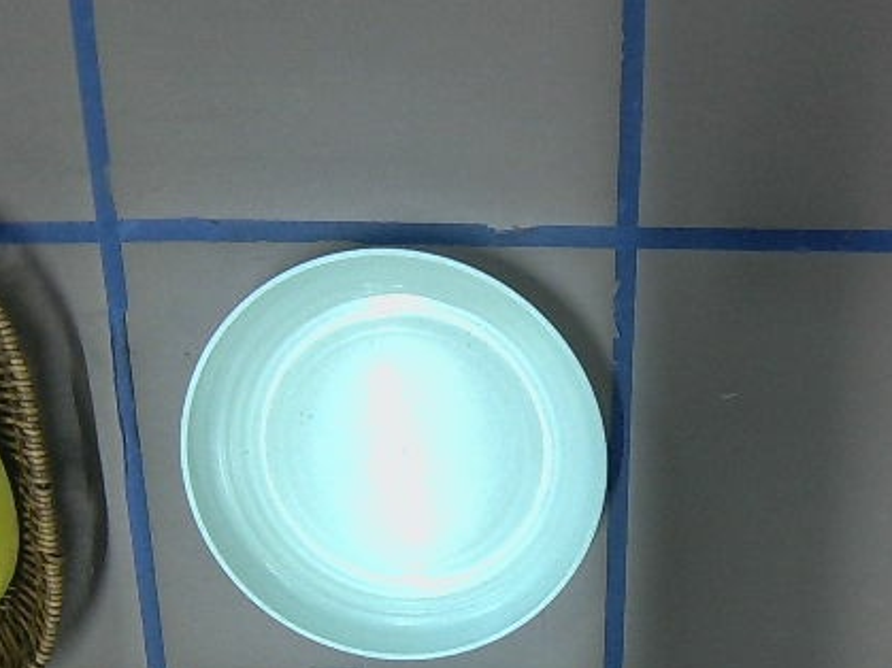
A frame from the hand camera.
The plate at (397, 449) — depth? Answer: Roughly 0.476m
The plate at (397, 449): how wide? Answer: Roughly 0.196m
